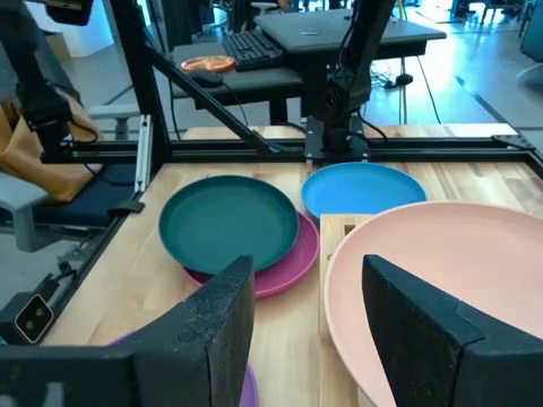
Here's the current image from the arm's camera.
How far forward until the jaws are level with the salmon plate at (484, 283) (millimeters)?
126 millimeters.

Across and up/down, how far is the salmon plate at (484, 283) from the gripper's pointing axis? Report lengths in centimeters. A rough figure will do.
Right: 14 centimeters; down: 8 centimeters.

